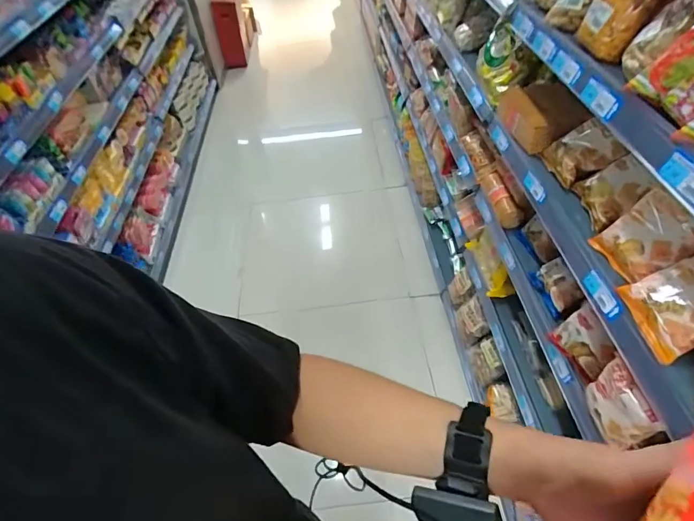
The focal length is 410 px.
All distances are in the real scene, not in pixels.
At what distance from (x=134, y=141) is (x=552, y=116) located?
2055mm

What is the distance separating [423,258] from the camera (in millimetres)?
2025

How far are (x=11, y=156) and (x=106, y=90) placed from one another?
1.092 meters

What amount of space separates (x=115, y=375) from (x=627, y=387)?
78.6 centimetres

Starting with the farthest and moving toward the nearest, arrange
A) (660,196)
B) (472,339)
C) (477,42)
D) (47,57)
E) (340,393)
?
1. (47,57)
2. (472,339)
3. (477,42)
4. (660,196)
5. (340,393)

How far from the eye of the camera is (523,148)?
3.308 feet

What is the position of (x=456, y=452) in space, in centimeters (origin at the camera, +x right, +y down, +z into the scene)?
(9.0, 15.8, 33.5)

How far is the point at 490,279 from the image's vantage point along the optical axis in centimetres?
135.7

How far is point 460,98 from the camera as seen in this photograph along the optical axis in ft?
4.619

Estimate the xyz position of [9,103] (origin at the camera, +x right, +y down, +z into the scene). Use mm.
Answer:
(-1149, -534, 1385)

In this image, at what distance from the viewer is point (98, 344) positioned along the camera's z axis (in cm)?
26.9

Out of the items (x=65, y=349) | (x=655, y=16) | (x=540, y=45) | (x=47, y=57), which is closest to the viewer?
(x=65, y=349)

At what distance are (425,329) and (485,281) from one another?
59.5 centimetres

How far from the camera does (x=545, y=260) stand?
1.039 meters

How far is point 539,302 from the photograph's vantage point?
1.025 meters

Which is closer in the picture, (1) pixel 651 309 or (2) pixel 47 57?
(1) pixel 651 309

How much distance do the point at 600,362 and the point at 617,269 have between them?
215 mm

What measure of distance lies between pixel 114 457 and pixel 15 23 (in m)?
1.710

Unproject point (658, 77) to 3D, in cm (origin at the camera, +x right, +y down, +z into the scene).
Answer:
(43.6, -25.6, 56.8)

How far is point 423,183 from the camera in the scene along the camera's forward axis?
6.700 feet

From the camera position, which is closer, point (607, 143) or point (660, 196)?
point (660, 196)

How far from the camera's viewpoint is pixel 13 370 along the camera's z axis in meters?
0.260
